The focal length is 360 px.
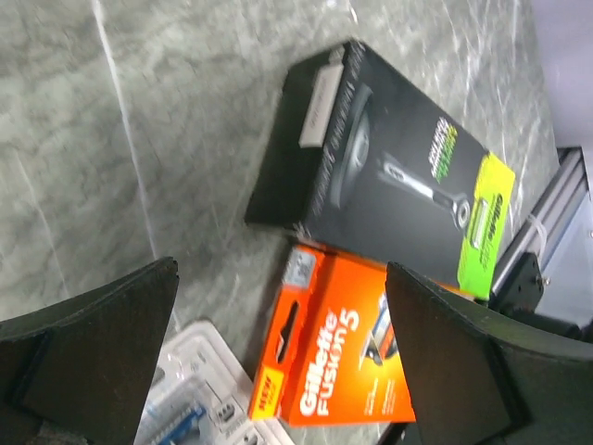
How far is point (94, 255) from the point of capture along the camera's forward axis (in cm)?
15.9

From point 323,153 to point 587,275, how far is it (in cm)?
59.1

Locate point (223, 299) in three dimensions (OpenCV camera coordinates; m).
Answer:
(-0.039, 0.041, 0.197)

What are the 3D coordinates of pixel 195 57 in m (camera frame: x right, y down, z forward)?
(-0.049, -0.082, 0.178)

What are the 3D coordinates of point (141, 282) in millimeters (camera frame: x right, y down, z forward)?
(-49, 18, 115)

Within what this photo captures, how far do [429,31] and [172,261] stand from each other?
26.6 centimetres

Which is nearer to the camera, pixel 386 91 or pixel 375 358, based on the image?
pixel 386 91

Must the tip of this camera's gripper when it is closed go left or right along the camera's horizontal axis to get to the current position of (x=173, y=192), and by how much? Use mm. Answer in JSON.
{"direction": "left", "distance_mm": 53}

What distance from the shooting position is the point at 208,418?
197 mm

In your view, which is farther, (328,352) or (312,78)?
(328,352)

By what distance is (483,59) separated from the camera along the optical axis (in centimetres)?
33.1

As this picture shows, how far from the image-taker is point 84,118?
0.500 feet

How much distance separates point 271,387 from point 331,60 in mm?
174

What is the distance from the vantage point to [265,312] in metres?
0.214

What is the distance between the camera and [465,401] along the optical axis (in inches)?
3.11

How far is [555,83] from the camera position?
17.90 inches

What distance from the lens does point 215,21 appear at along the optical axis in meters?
0.182

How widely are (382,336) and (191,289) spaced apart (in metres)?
0.132

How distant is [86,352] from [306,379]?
0.145 meters

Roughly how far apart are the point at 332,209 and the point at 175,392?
123 millimetres

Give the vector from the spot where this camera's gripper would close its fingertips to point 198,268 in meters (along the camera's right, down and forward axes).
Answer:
(-0.044, 0.005, 0.038)

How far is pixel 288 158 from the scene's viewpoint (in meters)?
0.181

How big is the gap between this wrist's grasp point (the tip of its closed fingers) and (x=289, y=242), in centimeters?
7.1

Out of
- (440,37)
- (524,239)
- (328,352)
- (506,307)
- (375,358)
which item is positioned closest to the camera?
(328,352)

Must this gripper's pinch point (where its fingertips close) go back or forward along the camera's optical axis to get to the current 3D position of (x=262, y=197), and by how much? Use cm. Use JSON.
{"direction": "forward", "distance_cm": 4.2}

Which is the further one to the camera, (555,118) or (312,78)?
(555,118)

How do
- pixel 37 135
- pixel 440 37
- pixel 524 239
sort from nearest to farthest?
pixel 37 135, pixel 440 37, pixel 524 239
